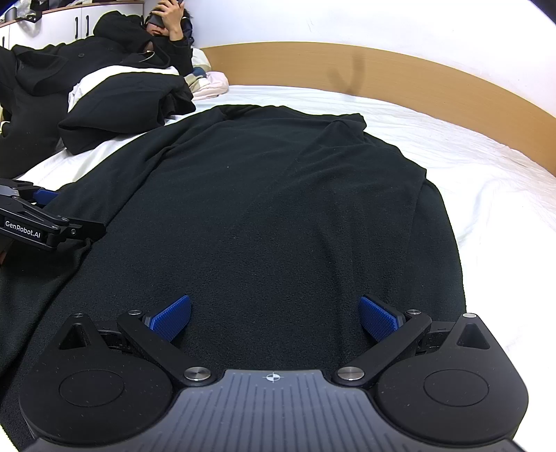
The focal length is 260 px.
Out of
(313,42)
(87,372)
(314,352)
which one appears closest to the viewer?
(87,372)

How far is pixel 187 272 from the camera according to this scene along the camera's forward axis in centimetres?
17.0

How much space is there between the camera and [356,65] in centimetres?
64.4

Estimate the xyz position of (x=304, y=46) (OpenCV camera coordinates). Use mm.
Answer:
(66, -660, 682)

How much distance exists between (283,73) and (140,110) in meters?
0.573

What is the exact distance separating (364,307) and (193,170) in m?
0.229

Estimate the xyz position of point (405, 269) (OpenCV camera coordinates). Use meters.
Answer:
(0.086, 0.018, 0.172)

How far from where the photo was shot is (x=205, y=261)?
0.579 ft

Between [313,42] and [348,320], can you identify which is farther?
[313,42]

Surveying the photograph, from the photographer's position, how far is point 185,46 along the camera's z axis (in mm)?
693

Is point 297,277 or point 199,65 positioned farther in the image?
point 199,65

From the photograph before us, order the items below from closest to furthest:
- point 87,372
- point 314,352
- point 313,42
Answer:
point 87,372
point 314,352
point 313,42

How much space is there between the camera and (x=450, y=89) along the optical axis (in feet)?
1.748

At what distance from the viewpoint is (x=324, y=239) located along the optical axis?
18.7cm

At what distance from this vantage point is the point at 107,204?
22.7cm

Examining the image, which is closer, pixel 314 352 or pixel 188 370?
pixel 188 370

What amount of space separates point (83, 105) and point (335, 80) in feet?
2.318

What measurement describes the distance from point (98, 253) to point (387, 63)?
82.5cm

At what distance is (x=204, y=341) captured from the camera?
13.4 centimetres

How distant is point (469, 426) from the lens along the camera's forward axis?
3.4cm

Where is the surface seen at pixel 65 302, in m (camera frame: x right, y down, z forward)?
(-0.164, 0.043, 0.139)

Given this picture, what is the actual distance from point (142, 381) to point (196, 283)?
0.377ft

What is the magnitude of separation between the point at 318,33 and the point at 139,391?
38.50 inches
